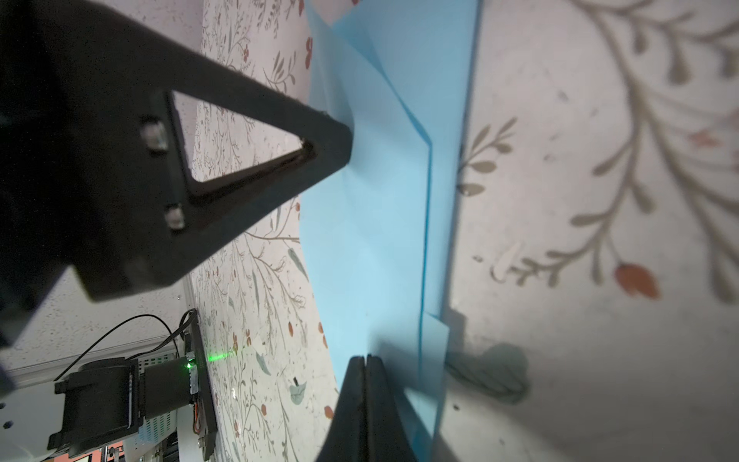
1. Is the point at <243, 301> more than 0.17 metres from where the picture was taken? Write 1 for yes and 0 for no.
1
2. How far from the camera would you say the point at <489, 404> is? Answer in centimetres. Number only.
6.7
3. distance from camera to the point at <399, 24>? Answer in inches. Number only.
3.4
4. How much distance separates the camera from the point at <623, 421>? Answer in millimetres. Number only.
48
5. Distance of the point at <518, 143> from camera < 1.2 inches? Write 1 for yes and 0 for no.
0
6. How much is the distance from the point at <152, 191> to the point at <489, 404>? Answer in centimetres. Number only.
10.0
